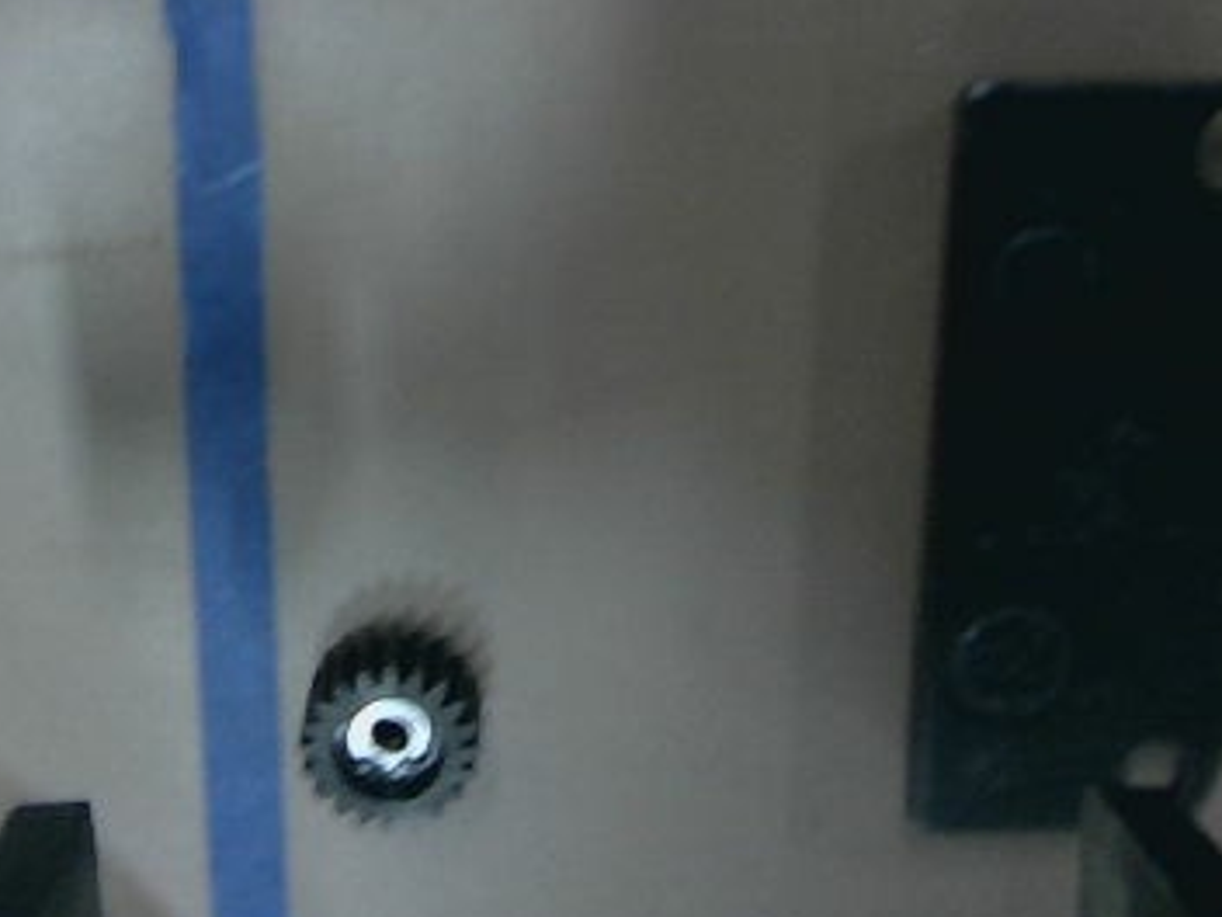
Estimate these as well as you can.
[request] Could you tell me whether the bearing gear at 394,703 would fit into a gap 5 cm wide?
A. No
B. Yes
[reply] B. Yes
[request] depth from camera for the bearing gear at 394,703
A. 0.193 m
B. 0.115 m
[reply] A. 0.193 m
